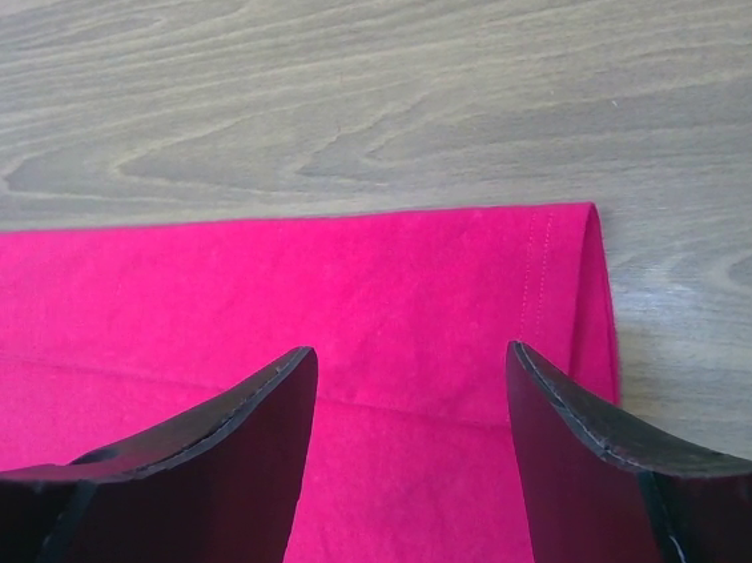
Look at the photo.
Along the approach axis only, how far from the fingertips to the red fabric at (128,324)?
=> 9.5 cm.
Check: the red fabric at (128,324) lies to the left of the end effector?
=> Yes.
